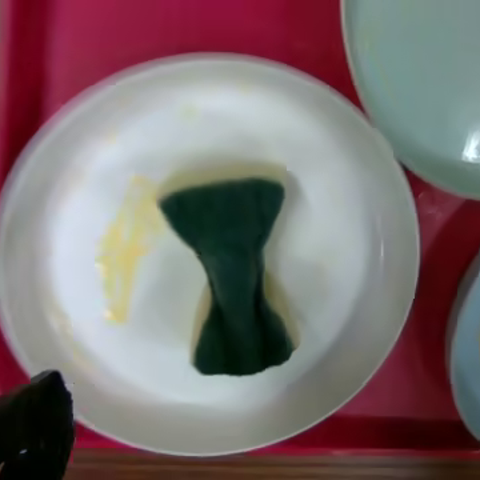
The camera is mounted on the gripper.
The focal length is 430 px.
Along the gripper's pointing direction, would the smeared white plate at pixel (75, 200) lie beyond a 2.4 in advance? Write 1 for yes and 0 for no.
1
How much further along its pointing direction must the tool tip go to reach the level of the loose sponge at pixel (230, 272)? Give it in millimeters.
86
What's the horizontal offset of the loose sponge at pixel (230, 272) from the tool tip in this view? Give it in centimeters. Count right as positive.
-2.4
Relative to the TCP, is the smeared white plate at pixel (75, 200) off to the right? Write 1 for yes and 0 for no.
0
